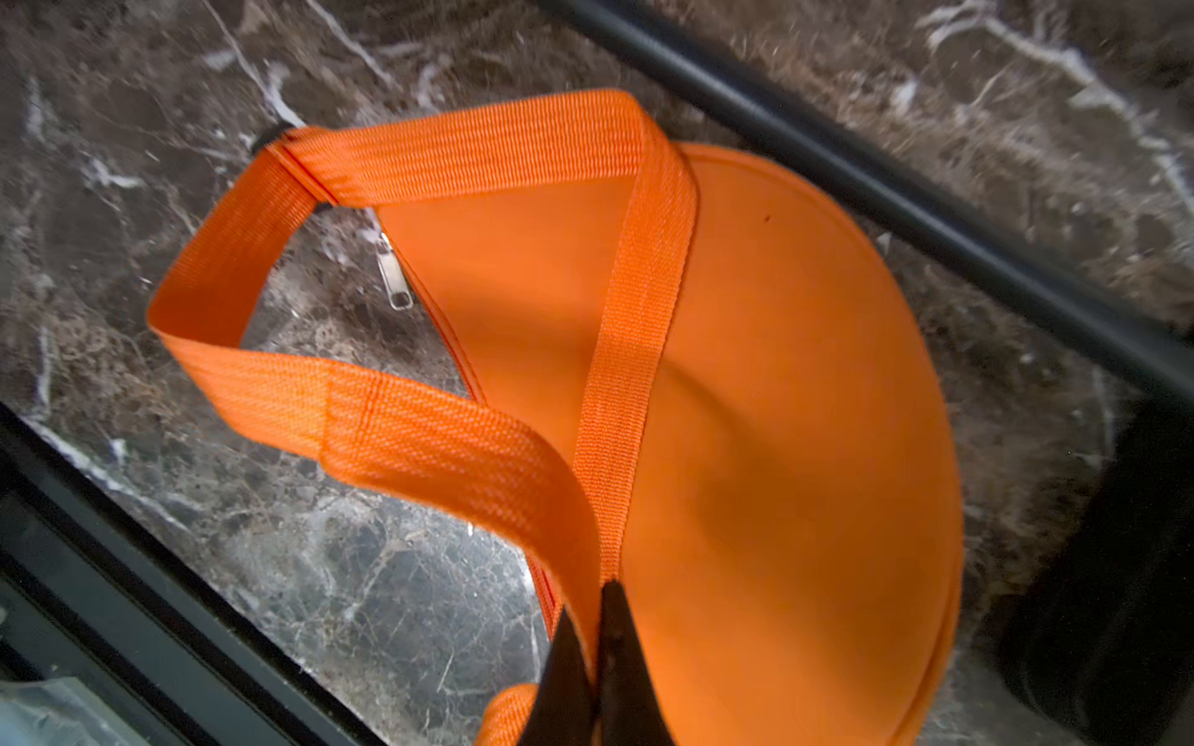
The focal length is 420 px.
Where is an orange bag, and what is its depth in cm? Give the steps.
Position in the image: (698, 436)
Opposite edges: (283, 138), (956, 615)
Span in pixels = √((956 − 283)² + (615 − 138)²) = 825 px
True span ≈ 29.7 cm
Depth = focal length × true span / span in pixels = 420 × 29.7 / 825 = 15.1 cm
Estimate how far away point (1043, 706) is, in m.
0.155
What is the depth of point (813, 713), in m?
0.145
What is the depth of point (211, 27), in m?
0.194
